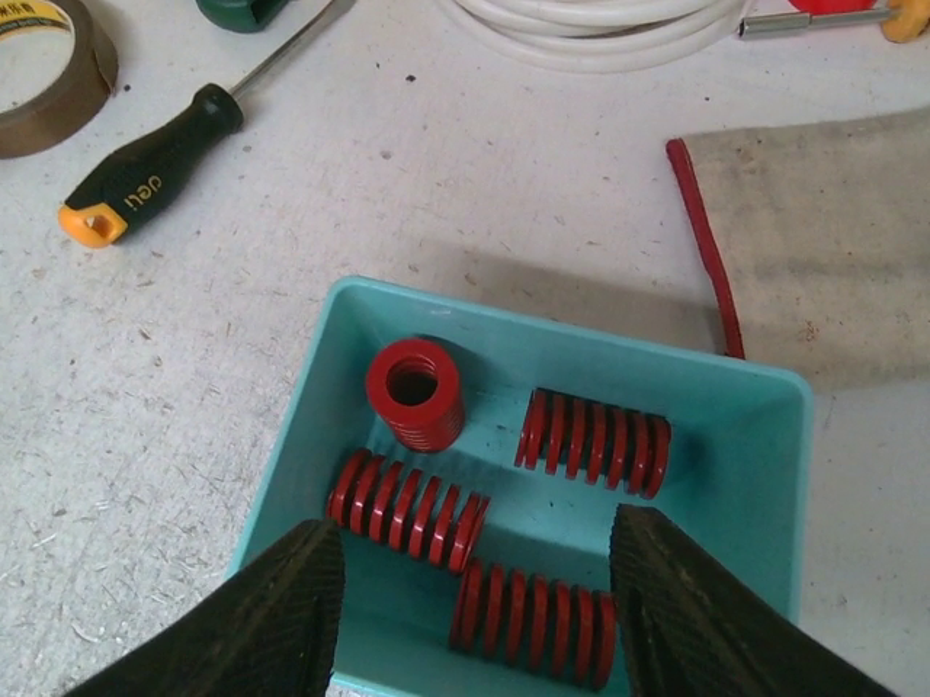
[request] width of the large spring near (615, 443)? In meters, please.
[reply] 0.027m wide.
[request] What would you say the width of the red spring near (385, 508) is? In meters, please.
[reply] Close to 0.026m.
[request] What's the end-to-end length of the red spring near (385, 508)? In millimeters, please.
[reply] around 50mm
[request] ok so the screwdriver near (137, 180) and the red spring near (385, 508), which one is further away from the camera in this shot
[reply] The screwdriver is further.
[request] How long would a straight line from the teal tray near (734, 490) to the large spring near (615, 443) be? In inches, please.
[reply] 1.6in or so.
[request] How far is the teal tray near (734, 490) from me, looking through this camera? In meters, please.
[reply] Maybe 0.180m.
